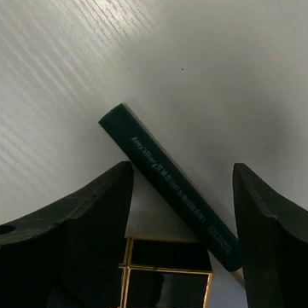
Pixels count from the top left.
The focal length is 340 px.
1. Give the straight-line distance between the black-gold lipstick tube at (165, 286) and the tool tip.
approximately 5.0 cm
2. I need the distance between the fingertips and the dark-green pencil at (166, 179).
approximately 0.9 cm
